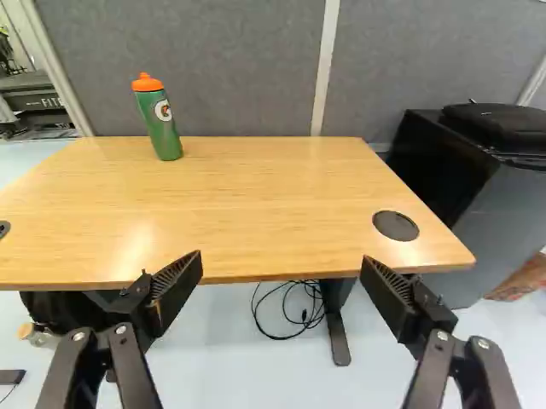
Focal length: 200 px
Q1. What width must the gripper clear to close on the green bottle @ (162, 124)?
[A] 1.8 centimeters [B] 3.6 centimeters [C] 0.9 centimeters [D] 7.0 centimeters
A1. D

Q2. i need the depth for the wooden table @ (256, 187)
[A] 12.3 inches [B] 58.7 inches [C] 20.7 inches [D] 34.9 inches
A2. C

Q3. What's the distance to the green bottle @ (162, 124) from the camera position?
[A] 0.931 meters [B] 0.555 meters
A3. B

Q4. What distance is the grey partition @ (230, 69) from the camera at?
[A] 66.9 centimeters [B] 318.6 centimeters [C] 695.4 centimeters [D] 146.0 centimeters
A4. A

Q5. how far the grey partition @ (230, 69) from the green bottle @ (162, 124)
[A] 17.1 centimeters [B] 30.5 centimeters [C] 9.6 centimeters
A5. B

